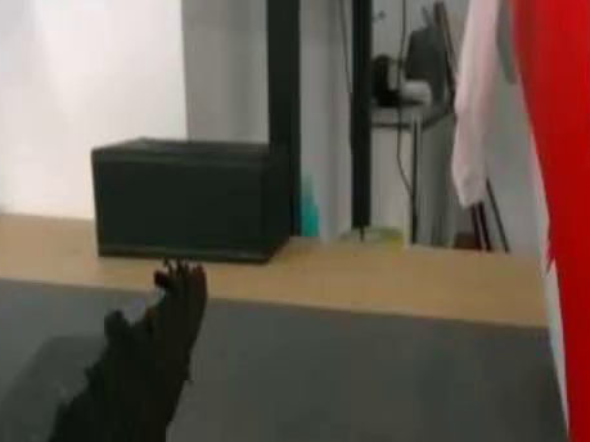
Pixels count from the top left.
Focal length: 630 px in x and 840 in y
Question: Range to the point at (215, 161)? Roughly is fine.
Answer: ~75 centimeters

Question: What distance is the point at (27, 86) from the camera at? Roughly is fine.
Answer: ~98 centimeters

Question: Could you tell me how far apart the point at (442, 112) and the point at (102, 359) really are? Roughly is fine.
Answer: ~247 centimeters

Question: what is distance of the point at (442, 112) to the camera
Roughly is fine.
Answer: ~246 centimeters

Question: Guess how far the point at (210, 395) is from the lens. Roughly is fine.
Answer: ~47 centimeters

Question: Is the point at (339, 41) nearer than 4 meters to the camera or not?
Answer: Yes

